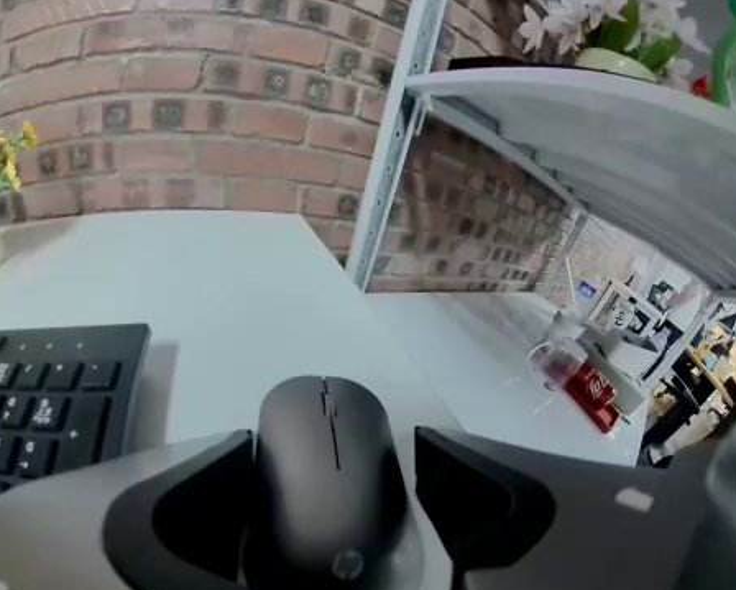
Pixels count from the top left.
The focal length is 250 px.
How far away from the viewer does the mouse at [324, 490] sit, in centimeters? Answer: I'd say 7.3 cm.
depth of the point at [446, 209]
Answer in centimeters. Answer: 56.6 cm, roughly.
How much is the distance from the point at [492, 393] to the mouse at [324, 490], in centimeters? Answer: About 39.1 cm apart.
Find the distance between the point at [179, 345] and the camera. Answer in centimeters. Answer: Depth: 12.6 cm.
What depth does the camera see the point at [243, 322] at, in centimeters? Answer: It's about 16.2 cm away.
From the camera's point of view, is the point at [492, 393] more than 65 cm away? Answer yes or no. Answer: no
